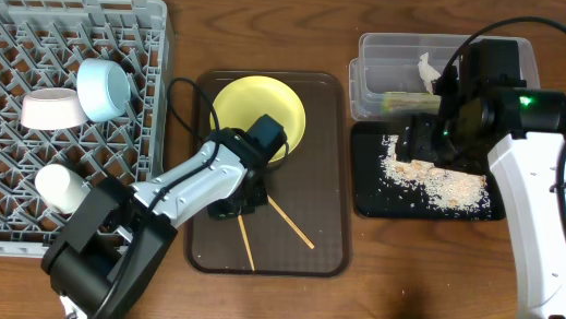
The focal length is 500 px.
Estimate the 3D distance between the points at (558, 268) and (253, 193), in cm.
45.9
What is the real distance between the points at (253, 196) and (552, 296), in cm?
46.2
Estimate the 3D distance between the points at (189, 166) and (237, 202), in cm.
22.7
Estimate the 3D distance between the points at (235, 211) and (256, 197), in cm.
4.3
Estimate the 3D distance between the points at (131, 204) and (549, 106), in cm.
41.9
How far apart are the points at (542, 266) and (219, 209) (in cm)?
47.3
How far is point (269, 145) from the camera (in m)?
0.734
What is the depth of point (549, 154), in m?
0.462
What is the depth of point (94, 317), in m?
0.480
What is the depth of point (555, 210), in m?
0.438
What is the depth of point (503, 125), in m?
0.480
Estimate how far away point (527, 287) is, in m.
0.437
